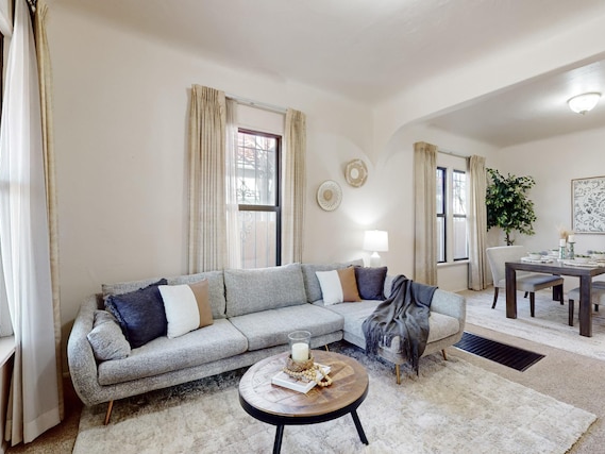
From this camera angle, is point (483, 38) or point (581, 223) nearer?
point (483, 38)

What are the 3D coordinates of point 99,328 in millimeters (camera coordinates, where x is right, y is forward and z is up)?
(-1283, 1980, -639)

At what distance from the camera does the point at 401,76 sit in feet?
11.2

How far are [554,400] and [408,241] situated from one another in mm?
2953

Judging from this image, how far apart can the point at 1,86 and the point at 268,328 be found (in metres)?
2.46

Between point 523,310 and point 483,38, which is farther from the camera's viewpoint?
point 523,310

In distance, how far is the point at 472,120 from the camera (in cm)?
470

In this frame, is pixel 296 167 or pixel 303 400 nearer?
pixel 303 400

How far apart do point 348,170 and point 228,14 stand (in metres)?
2.29

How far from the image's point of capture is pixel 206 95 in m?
3.10

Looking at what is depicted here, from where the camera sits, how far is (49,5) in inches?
97.7

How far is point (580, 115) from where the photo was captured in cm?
447

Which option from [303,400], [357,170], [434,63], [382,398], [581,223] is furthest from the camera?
[581,223]

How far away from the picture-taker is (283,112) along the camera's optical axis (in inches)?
143

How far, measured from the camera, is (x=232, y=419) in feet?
6.64

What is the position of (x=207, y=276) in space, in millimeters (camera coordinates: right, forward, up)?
(-883, 2904, -468)

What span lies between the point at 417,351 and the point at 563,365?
5.05 feet

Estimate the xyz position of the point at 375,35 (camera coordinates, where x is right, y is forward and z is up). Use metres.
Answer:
(0.65, 2.68, 1.68)

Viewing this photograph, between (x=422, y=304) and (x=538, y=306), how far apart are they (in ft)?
9.77

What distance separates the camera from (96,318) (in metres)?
2.21

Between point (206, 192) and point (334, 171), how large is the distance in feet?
5.77

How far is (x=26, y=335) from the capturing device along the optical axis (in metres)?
1.90

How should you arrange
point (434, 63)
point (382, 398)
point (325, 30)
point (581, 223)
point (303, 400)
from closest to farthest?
point (303, 400)
point (382, 398)
point (325, 30)
point (434, 63)
point (581, 223)
